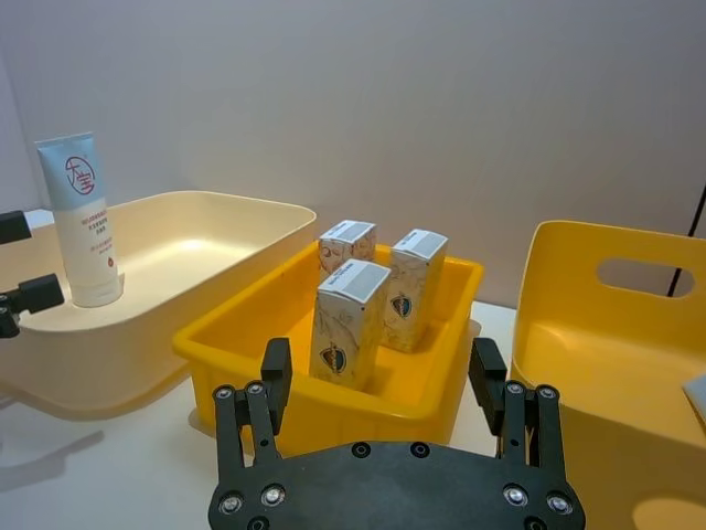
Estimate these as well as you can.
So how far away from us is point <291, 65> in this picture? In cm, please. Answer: Depth: 50.8 cm.
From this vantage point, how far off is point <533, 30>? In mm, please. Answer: Its depth is about 399 mm.
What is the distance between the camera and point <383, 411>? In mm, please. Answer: The camera is 229 mm from point <383, 411>.
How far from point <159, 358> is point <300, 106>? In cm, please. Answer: I'd say 33.5 cm.
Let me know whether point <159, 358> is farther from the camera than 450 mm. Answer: no
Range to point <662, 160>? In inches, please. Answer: The camera is 15.5 in from point <662, 160>.
